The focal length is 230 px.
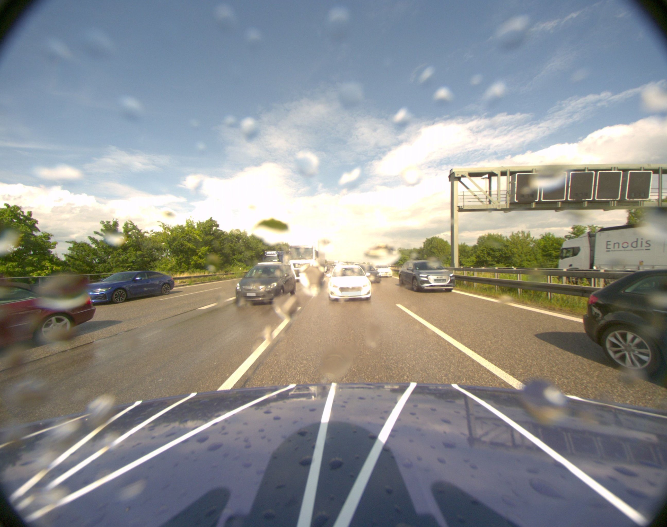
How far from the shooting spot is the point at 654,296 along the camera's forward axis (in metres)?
3.15

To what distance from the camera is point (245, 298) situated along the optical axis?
8.95 meters

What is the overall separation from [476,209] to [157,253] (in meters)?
31.6

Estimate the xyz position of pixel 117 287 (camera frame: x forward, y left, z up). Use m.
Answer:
(10.74, 9.94, -0.95)

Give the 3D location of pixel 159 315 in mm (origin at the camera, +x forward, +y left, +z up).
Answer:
(8322, 6213, -1754)

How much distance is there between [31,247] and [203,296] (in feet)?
49.1

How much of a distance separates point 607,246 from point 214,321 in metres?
24.8

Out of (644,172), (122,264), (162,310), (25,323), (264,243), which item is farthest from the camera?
(264,243)

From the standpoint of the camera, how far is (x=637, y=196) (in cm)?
1521

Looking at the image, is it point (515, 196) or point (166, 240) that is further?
point (166, 240)

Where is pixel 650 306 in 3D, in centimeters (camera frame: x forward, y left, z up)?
(315, -424, -55)

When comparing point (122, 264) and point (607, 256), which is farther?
point (122, 264)

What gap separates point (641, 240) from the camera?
14.4 metres

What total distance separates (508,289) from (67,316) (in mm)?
13465

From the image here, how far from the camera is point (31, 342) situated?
15.3ft

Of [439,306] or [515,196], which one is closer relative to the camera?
[439,306]

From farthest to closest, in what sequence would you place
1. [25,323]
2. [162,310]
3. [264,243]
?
[264,243] > [162,310] > [25,323]

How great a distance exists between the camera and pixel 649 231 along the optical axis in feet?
46.1

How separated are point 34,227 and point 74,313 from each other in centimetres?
1986

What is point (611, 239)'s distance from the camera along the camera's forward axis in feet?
52.9

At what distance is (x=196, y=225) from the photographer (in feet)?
113

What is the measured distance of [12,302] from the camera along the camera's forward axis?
16.5 feet

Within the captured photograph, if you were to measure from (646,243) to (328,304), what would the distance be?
1982cm
